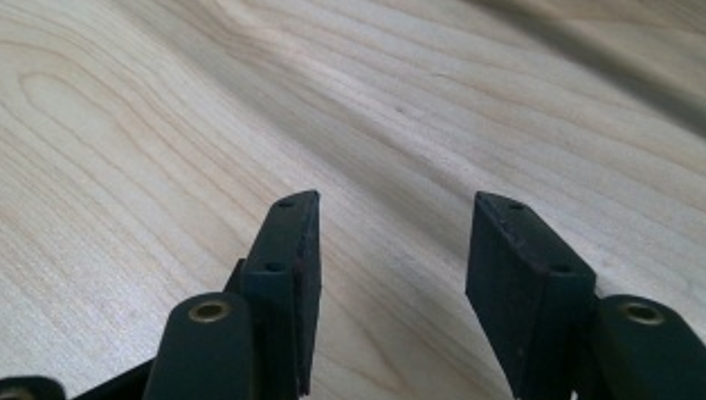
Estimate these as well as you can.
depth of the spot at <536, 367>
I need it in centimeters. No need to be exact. 7 cm.
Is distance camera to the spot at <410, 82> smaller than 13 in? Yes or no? Yes.
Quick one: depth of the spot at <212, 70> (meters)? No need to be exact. 0.15 m.
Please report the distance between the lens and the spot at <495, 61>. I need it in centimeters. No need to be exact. 15 cm.
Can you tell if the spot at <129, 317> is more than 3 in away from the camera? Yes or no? Yes.
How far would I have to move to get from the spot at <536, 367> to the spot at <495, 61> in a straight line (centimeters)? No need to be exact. 10 cm.
